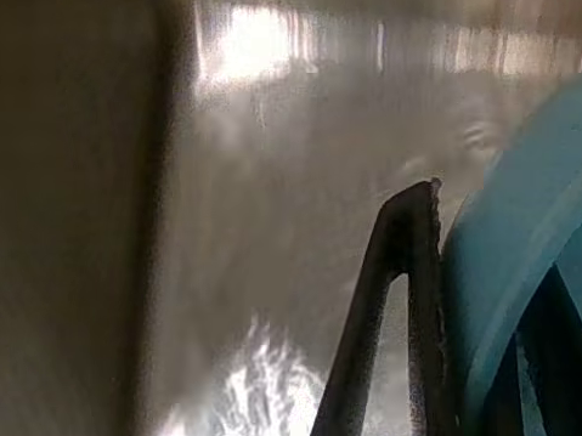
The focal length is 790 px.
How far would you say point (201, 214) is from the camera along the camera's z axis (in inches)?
15.68

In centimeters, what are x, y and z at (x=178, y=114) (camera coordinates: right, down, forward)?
(-5.5, -5.1, 40.7)

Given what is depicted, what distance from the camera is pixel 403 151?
408 millimetres

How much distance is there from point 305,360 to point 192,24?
7.02 inches

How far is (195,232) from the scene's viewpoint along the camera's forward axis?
396mm

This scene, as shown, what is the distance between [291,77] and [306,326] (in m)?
0.13

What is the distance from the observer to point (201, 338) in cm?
38.8

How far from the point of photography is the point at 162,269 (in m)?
0.39

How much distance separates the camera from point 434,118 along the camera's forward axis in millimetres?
410

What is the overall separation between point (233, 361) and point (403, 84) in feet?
0.54

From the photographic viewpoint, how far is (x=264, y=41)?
16.20 inches

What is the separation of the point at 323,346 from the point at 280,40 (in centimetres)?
15.7

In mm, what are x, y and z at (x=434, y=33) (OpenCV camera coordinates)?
(74, -94, 403)

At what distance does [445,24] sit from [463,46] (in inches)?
0.70

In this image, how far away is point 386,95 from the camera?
0.41 meters

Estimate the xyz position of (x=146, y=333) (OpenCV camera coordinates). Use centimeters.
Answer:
(-6.7, 5.5, 38.4)

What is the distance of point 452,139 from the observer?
1.347 feet
